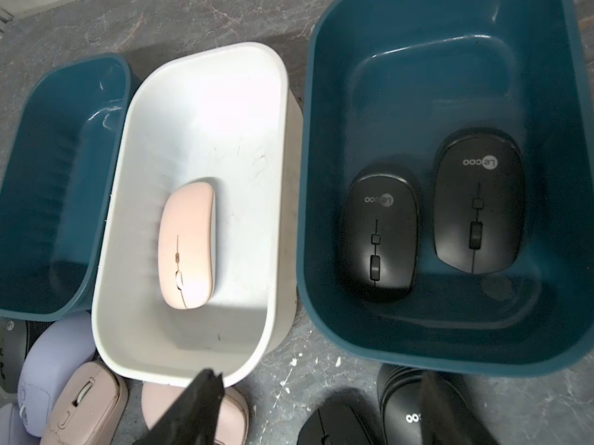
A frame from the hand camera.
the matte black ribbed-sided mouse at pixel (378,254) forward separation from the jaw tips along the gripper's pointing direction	120 mm.
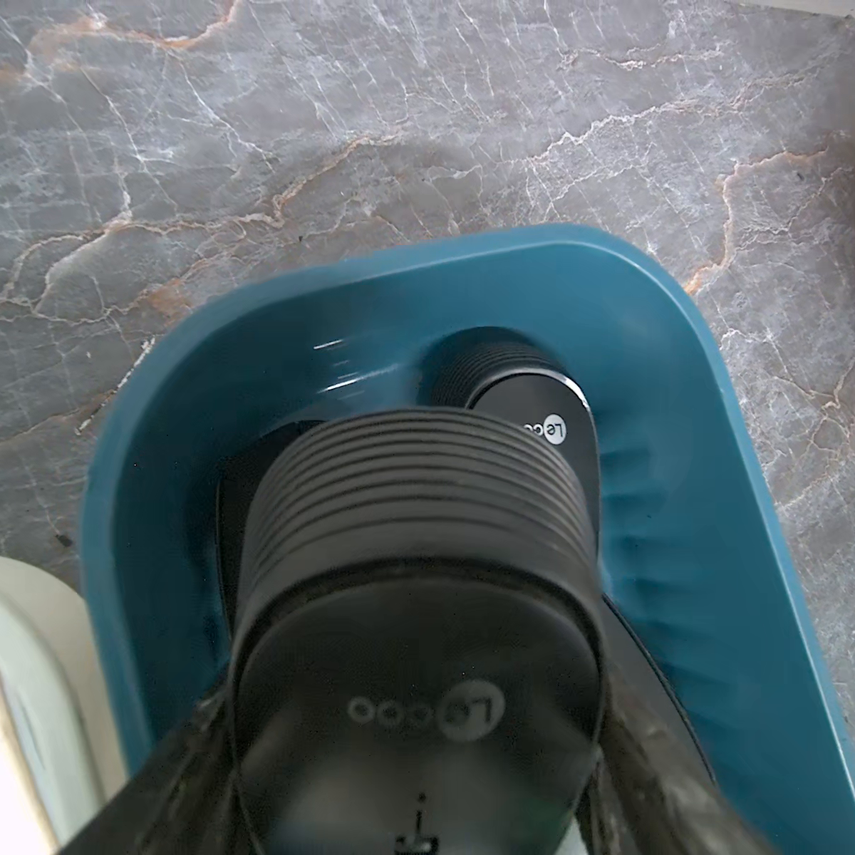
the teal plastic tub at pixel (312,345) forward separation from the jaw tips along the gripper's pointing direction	58 mm.
